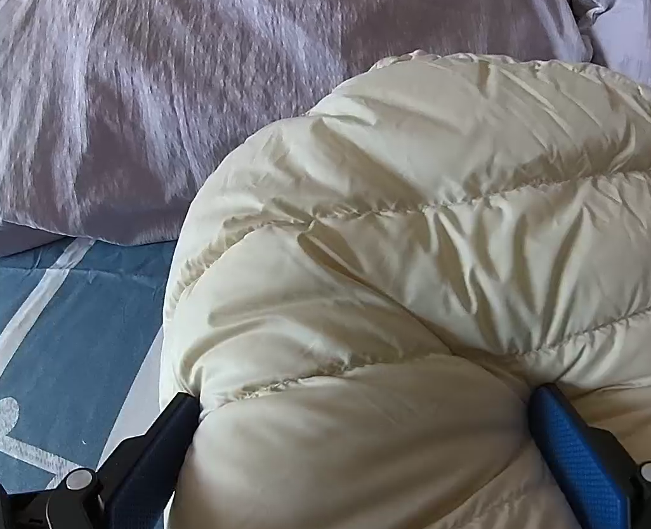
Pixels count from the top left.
Looking at this photo, is pixel [593, 242] or pixel [263, 192] farther from where the picture was taken? Answer in JSON.
=> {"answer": "pixel [263, 192]"}
Work out which of pixel [87, 333] and pixel [313, 235] is closer to the camera. Answer in JSON.
=> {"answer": "pixel [313, 235]"}
is the camera less than 6.1 cm away from pixel [619, 198]
Answer in JSON.
=> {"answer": false}
